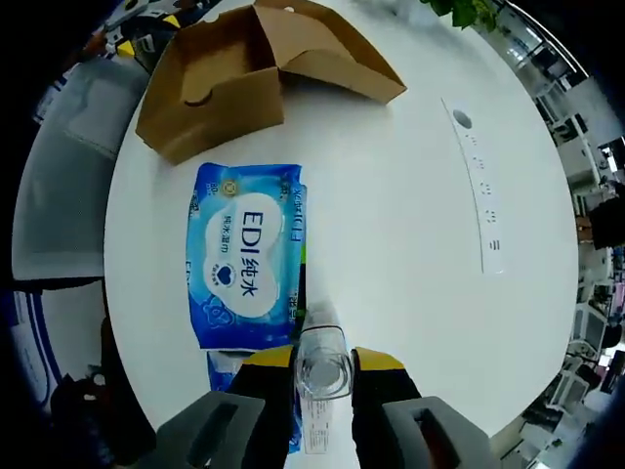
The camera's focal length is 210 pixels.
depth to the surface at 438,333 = 212 millimetres
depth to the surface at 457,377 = 211 millimetres
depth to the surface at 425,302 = 213 millimetres
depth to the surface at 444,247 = 218 millimetres
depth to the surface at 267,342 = 167 millimetres
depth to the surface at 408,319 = 211 millimetres
